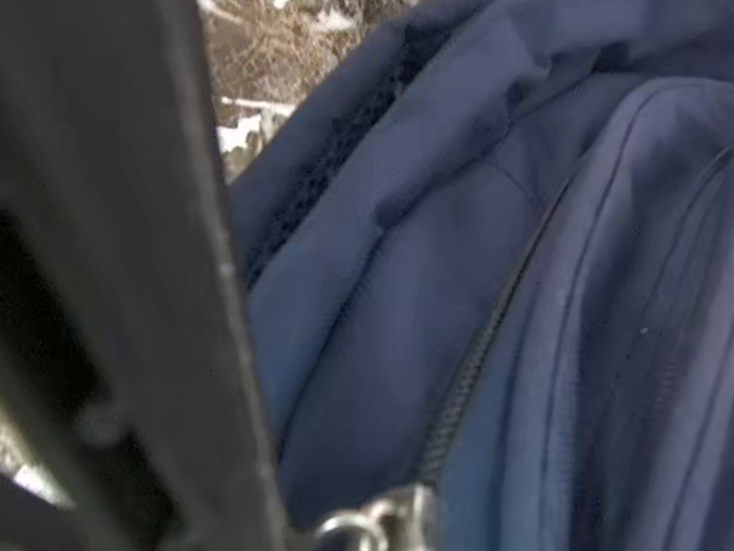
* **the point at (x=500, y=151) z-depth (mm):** 158
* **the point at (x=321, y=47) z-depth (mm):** 269
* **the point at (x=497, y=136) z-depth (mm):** 159
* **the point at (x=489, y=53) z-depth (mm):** 159
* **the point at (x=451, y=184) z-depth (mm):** 153
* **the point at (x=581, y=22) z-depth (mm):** 169
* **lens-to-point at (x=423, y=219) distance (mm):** 147
